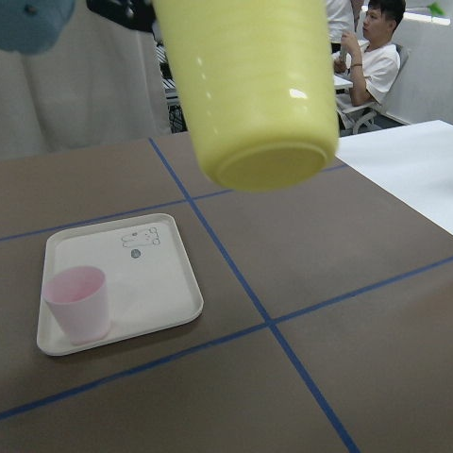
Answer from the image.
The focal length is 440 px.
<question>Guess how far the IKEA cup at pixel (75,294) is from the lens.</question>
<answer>About 58.7 centimetres.</answer>
